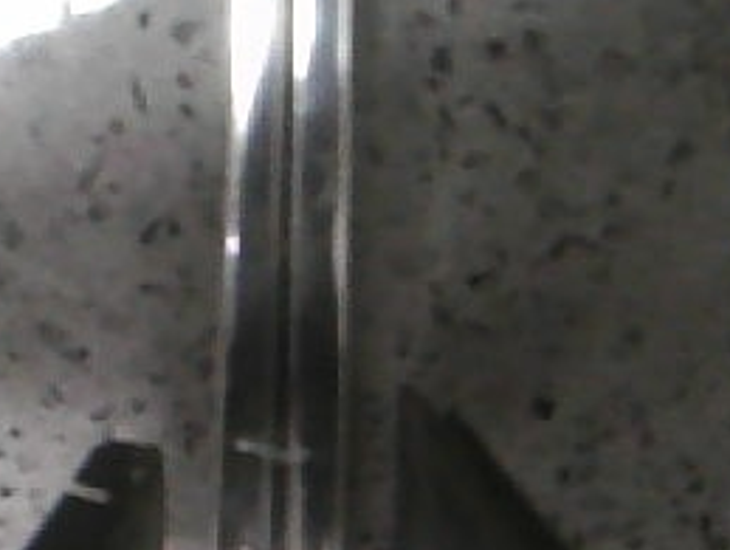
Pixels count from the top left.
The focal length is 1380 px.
**Question:** Estimate the camera's range to the surface at x=548, y=331.
**Answer:** 5.1 inches

**Question:** Estimate the camera's range to the surface at x=596, y=430.
**Answer:** 5.3 inches

**Question:** Estimate the camera's range to the surface at x=235, y=314.
**Answer:** 5.0 inches

**Question:** Estimate the camera's range to the surface at x=706, y=235.
**Answer:** 5.0 inches

**Question:** Estimate the camera's range to the surface at x=4, y=125.
**Answer:** 4.7 inches

**Question:** Estimate the camera's range to the surface at x=641, y=328.
**Answer:** 5.1 inches

**Question:** How far does the surface at x=706, y=235 sit from the surface at x=596, y=430?
**Answer:** 0.8 inches

**Question:** What's the depth to the surface at x=170, y=204?
**Answer:** 4.8 inches

